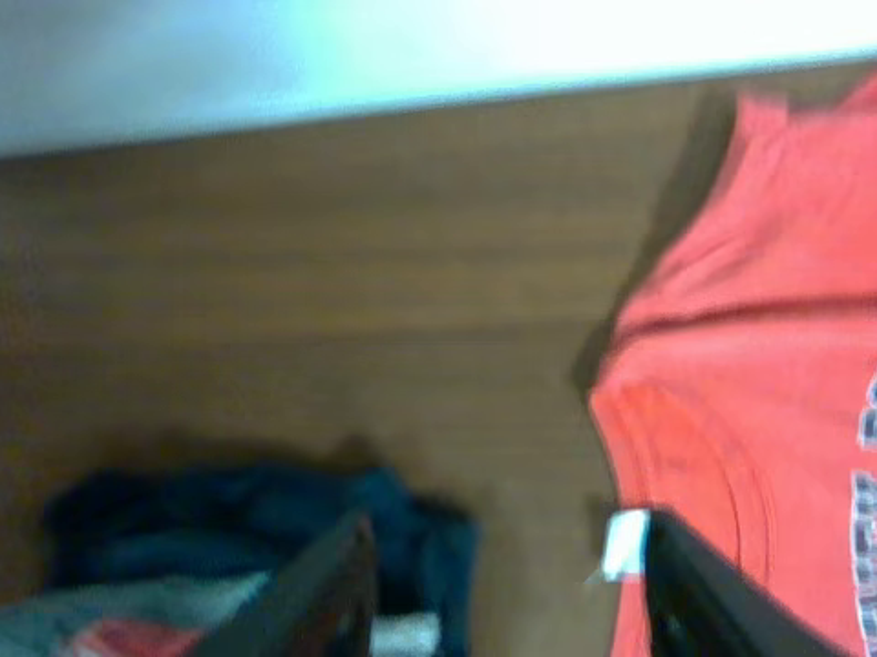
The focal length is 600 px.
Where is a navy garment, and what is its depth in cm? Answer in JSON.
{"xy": [201, 522], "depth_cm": 33.3}
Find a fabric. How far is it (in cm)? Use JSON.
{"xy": [846, 389], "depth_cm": 33.3}
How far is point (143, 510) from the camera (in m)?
0.335
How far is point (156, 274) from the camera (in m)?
0.407
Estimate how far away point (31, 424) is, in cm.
40.4
